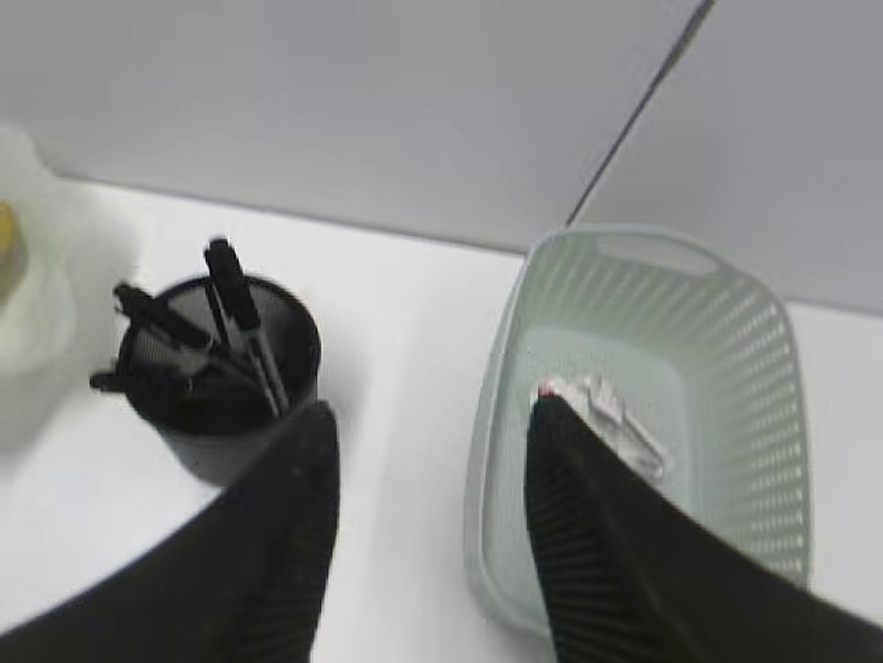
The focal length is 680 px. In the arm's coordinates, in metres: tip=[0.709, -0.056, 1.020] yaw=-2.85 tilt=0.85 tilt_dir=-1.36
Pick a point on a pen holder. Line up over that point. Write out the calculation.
Pen holder: pixel (215, 434)
Going straight down, the gripper lands at: (385, 552)
Error right in the picture: about -0.073 m
Error up in the picture: about 0.040 m
Picture right, in the arm's axes = (cos(yaw), sin(yaw)) = (cos(-2.85), sin(-2.85)) = (-0.958, -0.287)
Picture up, in the arm's axes = (-sin(yaw), cos(yaw)) = (0.287, -0.958)
Move = error right * picture right + error up * picture up = -0.073 * (-0.958, -0.287) + 0.040 * (0.287, -0.958) = (0.081, -0.017) m
Target = tip + move = (0.709, -0.056) + (0.081, -0.017) = (0.790, -0.073) m
Distance to move = sqrt(0.081^2 + (-0.017)^2) = 0.083 m
Lined up to begin with (within 0.02 m)? 0.083 >= 0.02, so no
